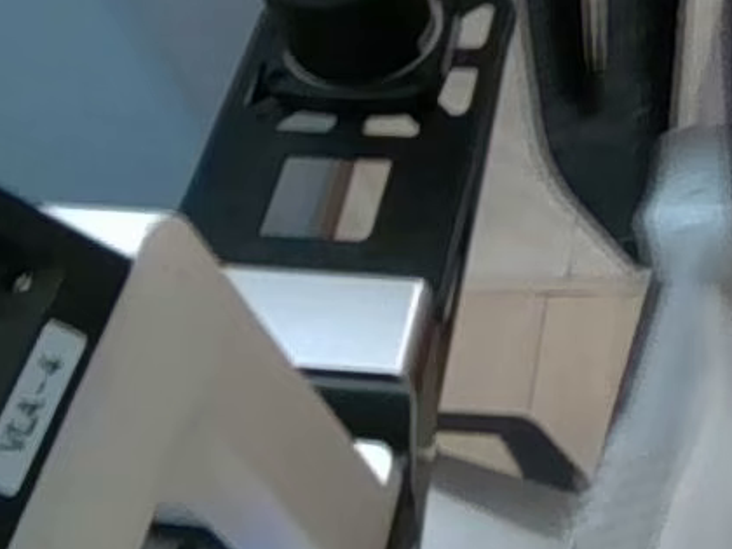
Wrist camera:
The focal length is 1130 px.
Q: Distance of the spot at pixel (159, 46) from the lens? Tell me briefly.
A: About 1.135 m from the camera.
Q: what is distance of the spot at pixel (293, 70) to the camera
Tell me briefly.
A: Somewhere near 0.666 m.
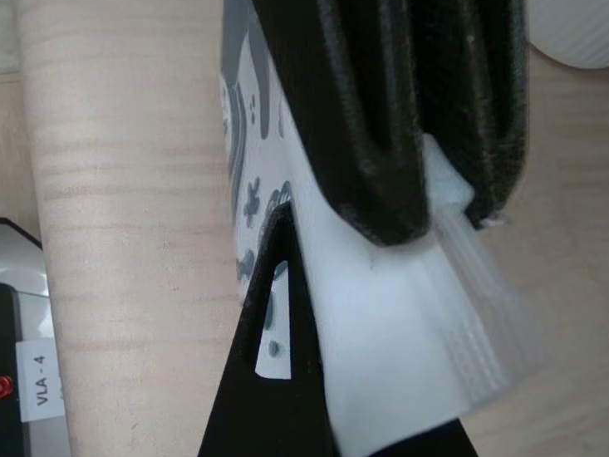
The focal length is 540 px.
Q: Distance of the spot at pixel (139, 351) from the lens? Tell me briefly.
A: About 0.231 m from the camera.
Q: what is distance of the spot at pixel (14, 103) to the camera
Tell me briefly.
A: Somewhere near 1.069 m.
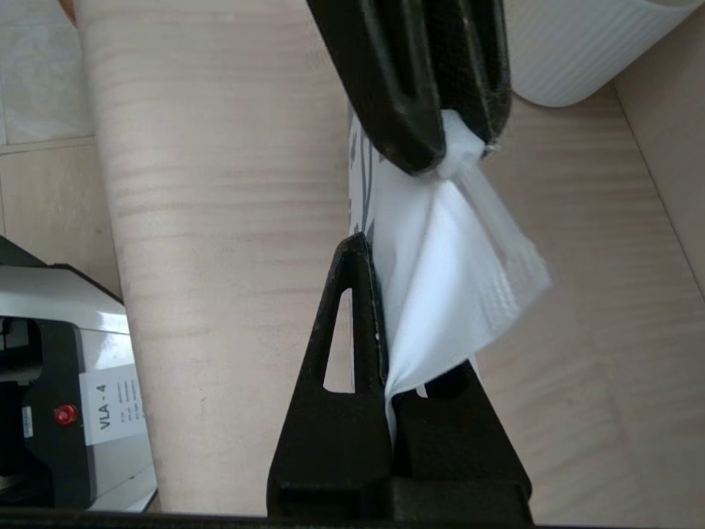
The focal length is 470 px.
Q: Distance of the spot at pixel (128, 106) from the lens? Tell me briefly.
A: About 0.279 m from the camera.
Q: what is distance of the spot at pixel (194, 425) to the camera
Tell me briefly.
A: Somewhere near 0.234 m.
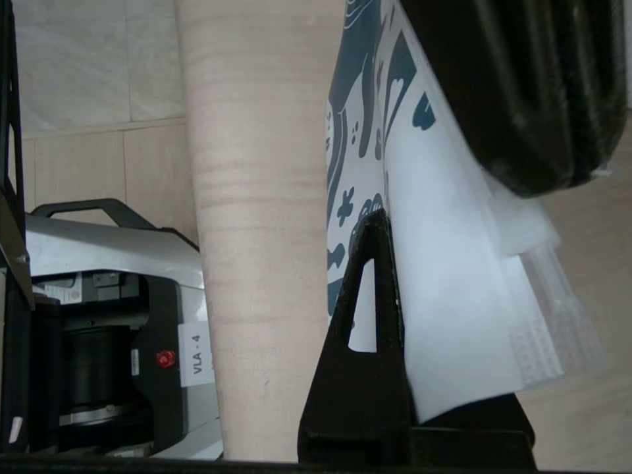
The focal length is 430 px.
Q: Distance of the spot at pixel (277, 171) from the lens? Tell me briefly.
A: About 0.269 m from the camera.
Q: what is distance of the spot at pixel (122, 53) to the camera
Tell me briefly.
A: Somewhere near 1.270 m.
